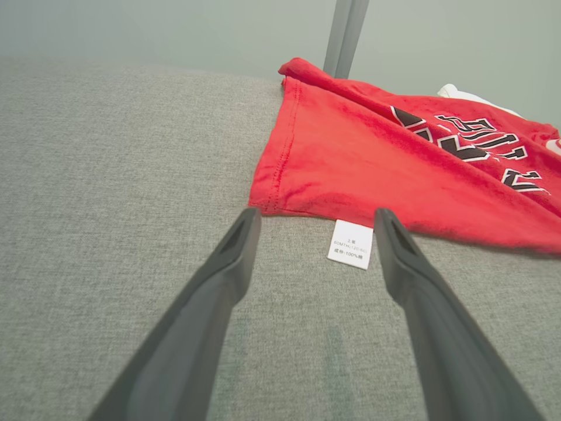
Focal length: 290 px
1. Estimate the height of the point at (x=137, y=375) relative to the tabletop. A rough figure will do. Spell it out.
Eight centimetres.
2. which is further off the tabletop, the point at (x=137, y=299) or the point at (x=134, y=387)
The point at (x=134, y=387).
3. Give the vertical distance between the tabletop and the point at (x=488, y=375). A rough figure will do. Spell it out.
Ten centimetres.
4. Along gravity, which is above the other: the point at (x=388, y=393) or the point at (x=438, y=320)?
The point at (x=438, y=320).
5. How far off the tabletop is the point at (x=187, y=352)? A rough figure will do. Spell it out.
Eight centimetres.
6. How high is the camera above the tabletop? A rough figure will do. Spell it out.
Fifteen centimetres.
